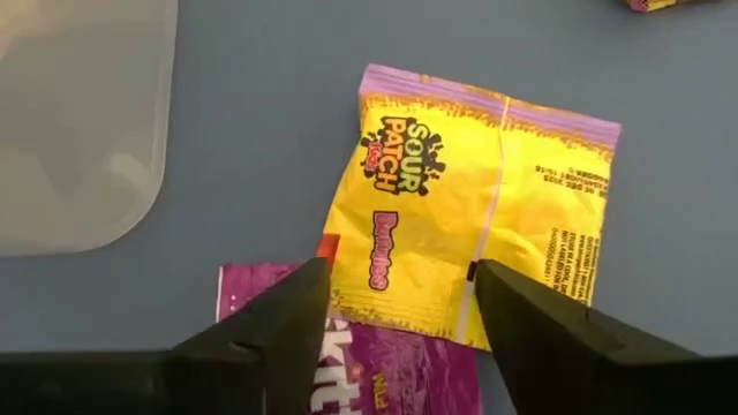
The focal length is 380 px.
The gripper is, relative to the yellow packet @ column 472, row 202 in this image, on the left.
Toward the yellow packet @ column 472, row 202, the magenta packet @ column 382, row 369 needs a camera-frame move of 2.6 centimeters to the right, 4.5 centimeters up and 0.7 centimeters forward.
